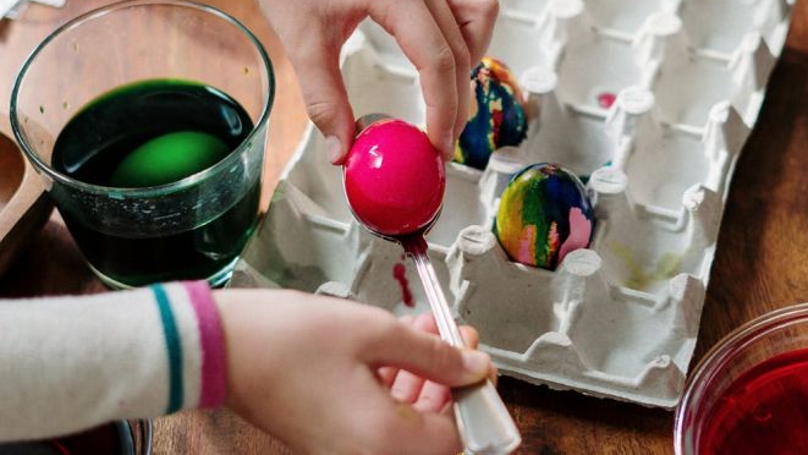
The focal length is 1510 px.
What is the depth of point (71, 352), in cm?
51.2
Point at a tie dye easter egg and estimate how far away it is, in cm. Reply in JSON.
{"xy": [492, 114], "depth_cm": 69.9}
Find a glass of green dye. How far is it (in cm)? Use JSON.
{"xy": [149, 136], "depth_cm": 68.2}
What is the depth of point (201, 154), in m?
0.668
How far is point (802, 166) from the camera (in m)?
0.741
